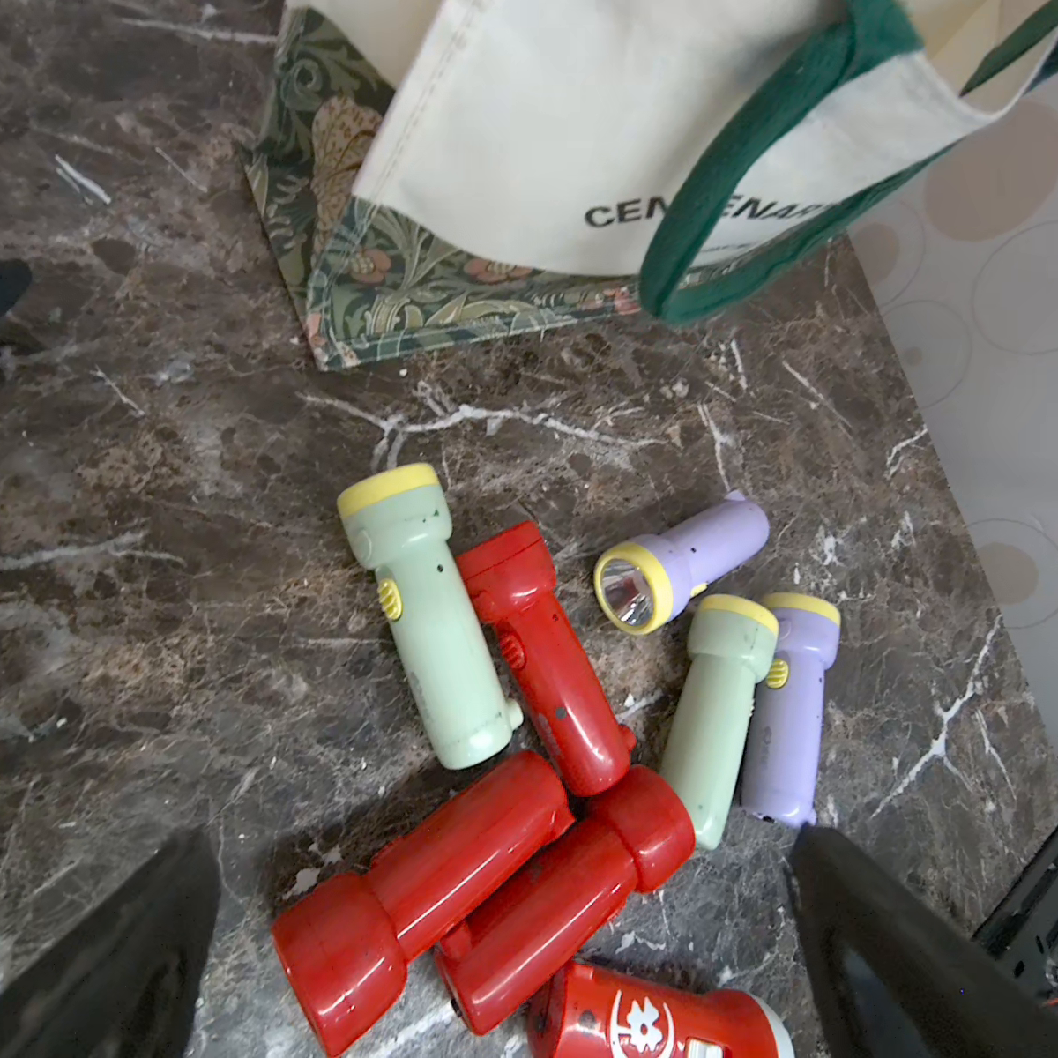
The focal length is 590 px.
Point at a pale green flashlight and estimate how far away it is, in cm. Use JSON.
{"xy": [396, 516], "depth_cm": 24.2}
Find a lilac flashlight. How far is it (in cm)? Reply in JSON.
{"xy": [654, 570], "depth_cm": 29.7}
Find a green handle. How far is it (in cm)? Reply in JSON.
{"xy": [854, 46], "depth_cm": 13.9}
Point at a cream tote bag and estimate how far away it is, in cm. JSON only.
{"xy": [519, 167], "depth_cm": 20.4}
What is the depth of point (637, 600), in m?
0.310
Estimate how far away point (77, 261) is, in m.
0.252
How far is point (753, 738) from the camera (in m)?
0.340
